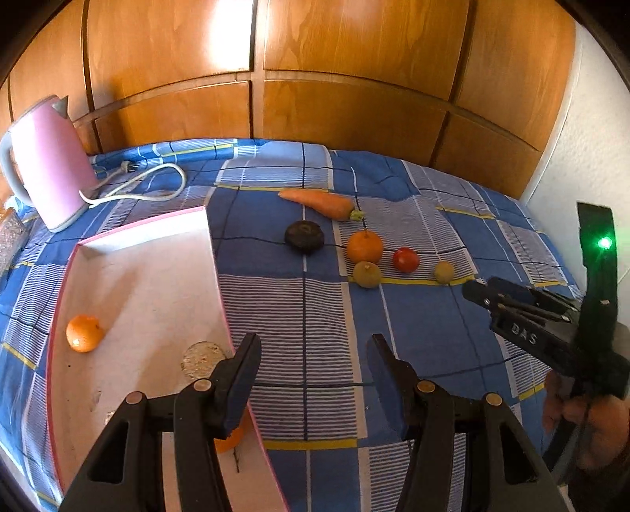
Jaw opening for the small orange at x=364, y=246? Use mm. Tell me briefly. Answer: About 39 mm.
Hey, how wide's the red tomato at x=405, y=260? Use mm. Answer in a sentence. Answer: I'd say 29 mm.
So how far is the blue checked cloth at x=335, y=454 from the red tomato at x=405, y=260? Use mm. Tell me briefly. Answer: About 198 mm apart.
